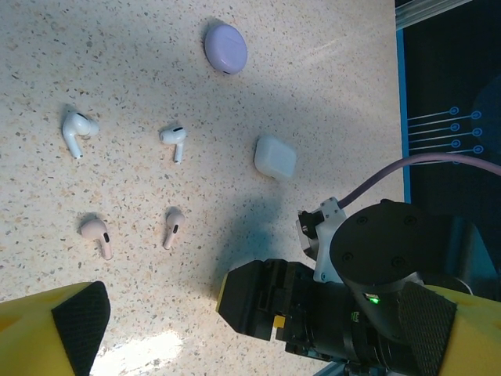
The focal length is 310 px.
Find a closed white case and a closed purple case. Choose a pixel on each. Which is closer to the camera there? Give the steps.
Closed white case: pixel (274, 157), depth ≈ 34.3 cm
Closed purple case: pixel (225, 47), depth ≈ 30.2 cm
Comparison: 30.2 < 34.3
Closer: closed purple case
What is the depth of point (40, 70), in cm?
20.8
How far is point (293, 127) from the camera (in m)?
0.405
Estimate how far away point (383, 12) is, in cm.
64.9
